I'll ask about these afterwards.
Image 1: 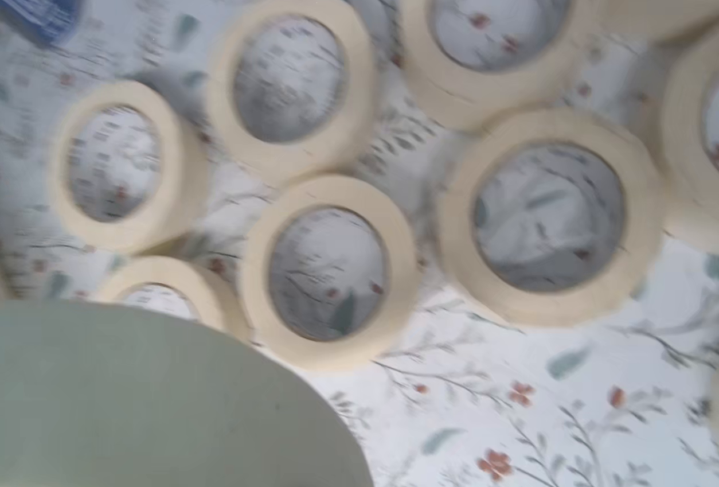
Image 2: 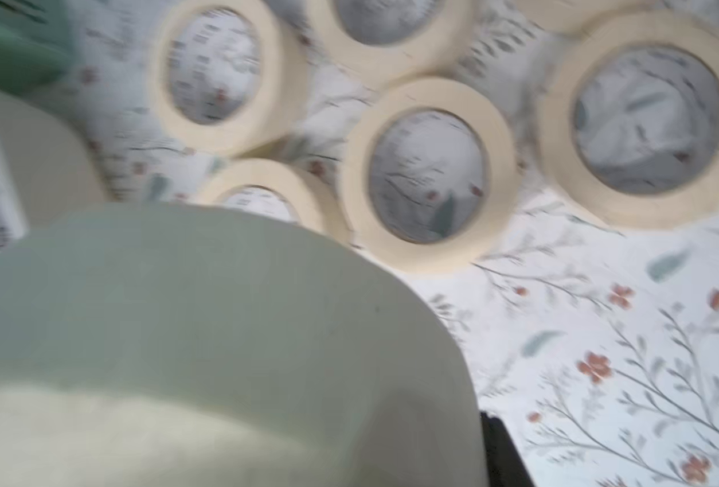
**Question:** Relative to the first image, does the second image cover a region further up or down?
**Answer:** down

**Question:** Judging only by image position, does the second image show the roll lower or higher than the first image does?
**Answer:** higher

